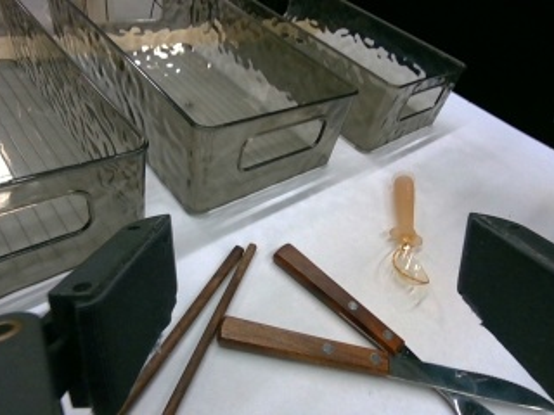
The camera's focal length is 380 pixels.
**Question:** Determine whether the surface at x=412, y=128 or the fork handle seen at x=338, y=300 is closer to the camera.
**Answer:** the fork handle seen at x=338, y=300

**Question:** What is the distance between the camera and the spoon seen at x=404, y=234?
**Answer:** 290 millimeters

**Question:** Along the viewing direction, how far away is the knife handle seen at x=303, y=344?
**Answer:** 207 millimeters

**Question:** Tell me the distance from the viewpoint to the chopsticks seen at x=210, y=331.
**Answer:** 207 millimeters

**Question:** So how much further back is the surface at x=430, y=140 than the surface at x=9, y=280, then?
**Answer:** 241 millimeters

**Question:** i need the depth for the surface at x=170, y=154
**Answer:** 256 millimeters

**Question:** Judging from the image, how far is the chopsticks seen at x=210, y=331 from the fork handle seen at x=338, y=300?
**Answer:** 80 millimeters

